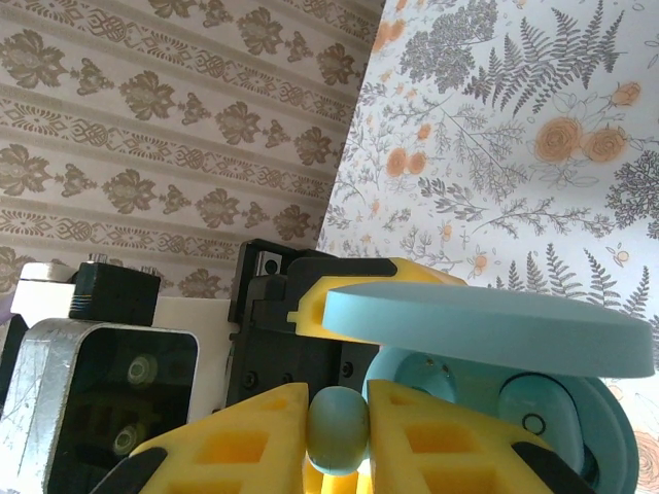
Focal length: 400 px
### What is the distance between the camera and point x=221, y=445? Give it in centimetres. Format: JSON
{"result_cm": 7.1}

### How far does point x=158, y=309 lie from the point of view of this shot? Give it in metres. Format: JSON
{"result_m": 0.135}

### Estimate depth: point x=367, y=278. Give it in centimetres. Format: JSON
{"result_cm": 12.2}

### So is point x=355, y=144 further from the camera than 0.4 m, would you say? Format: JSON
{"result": true}

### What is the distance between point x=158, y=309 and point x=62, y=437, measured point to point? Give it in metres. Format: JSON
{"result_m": 0.051}

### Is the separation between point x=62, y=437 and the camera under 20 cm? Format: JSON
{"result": true}

